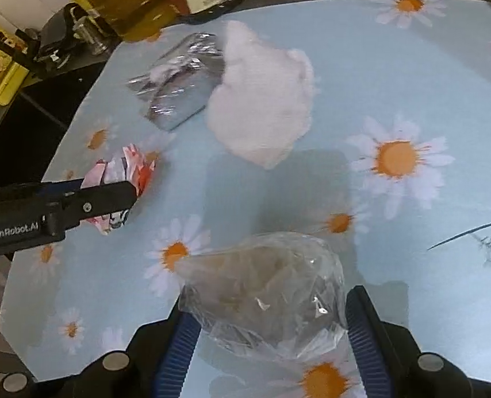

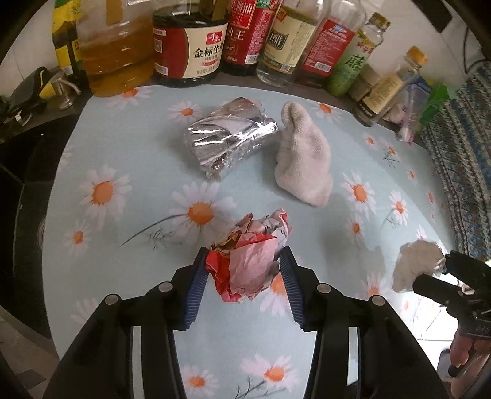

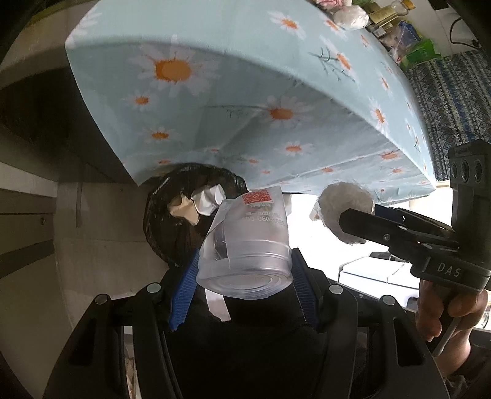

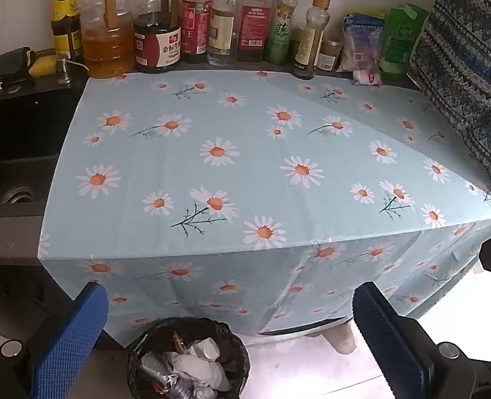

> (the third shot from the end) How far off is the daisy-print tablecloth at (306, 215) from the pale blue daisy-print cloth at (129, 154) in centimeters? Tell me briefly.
20 cm or so.
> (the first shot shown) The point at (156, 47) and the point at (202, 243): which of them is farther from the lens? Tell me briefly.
The more distant is the point at (156, 47).
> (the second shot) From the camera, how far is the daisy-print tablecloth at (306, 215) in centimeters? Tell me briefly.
19 cm or so.
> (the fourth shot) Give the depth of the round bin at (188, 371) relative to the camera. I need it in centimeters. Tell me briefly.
Maybe 57 cm.
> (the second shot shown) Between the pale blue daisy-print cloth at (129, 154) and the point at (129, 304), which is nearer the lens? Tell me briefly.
It's the point at (129, 304).
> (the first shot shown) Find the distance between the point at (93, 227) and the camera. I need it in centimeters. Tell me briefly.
About 30 cm.
